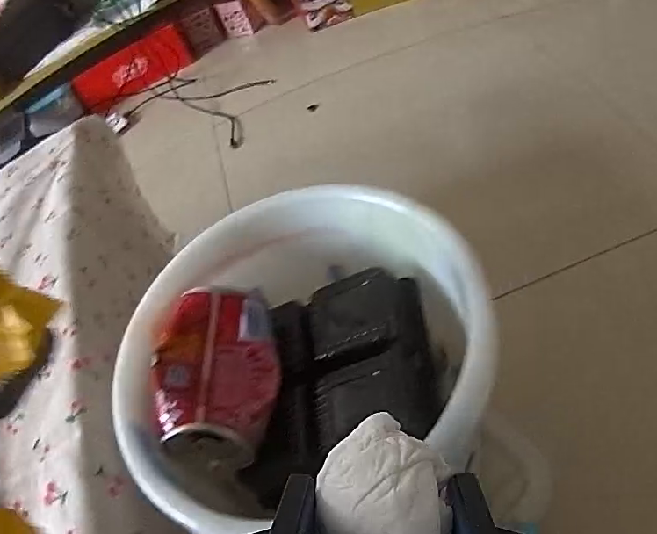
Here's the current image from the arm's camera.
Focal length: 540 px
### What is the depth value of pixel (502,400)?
50.6 centimetres

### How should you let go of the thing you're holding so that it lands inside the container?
Center over the opening, then release.

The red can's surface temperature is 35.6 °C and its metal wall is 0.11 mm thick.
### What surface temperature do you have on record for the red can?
The red can's surface temperature is 35.6 °C.

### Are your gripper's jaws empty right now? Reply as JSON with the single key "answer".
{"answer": "no"}

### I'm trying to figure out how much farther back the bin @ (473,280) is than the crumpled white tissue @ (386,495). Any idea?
12.8 centimetres

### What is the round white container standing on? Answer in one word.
Floor

